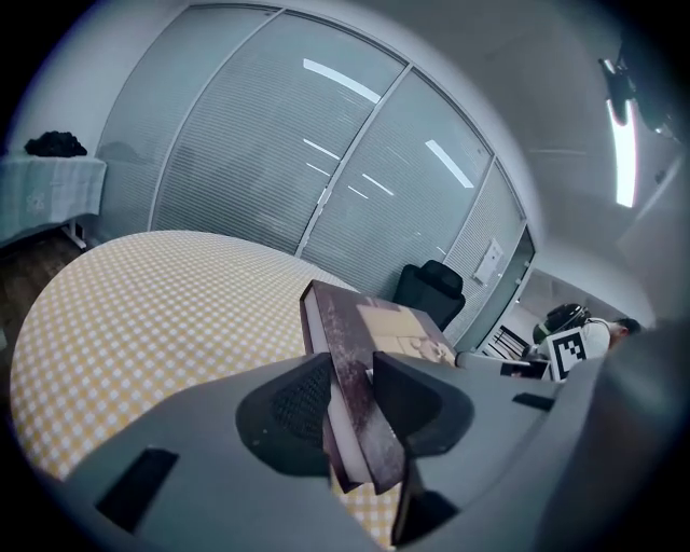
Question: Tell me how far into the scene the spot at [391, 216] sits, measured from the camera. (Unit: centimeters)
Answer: ~105.0 cm

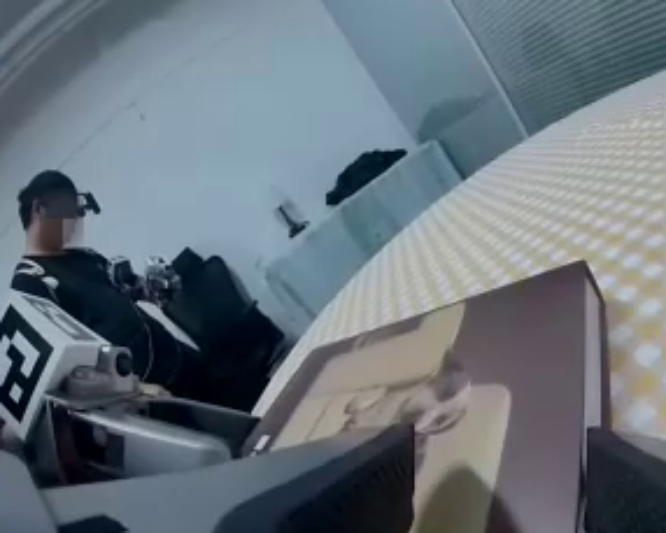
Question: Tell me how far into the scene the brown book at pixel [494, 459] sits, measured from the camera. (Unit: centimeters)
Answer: ~9.4 cm

